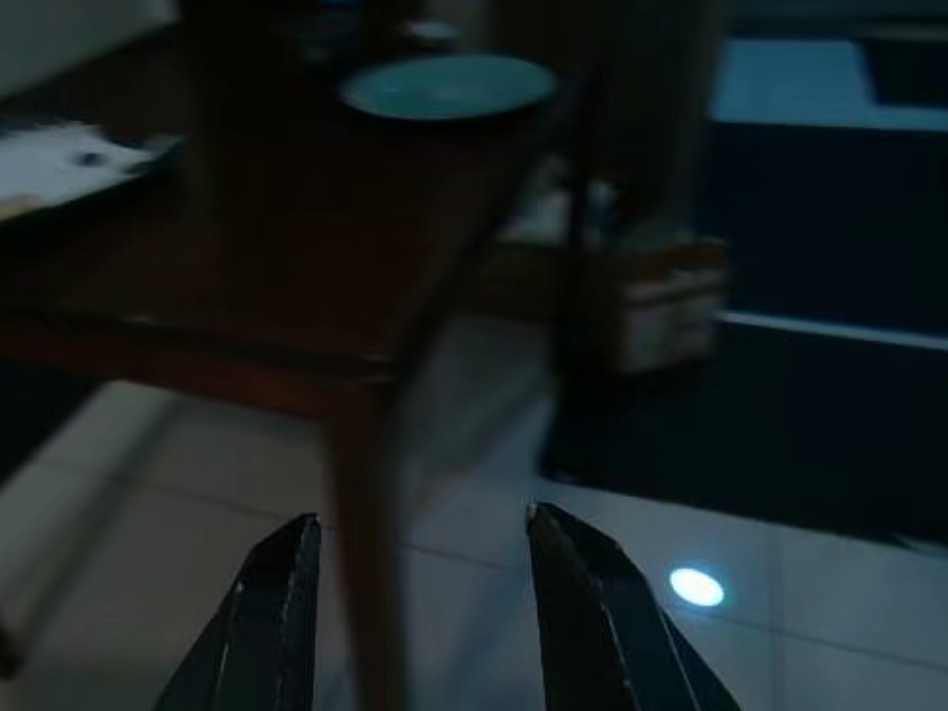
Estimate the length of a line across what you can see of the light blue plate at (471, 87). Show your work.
Physical size ~ 21.9 cm
Edge pixels: (341, 87), (555, 87)
Size in pixels = 555 - 341 = 214 px
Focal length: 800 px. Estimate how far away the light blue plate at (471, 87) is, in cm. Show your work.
Distance from the camera = focal length * physical size / size in pixels = 800 * 21.9 / 214 = 81.9 cm
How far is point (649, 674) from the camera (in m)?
0.075
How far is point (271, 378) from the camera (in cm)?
51.1
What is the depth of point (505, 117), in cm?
78.7
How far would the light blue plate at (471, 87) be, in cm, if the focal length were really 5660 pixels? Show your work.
Distance from the camera = focal length * physical size / size in pixels = 5660 * 21.9 / 214 = 579.2 cm
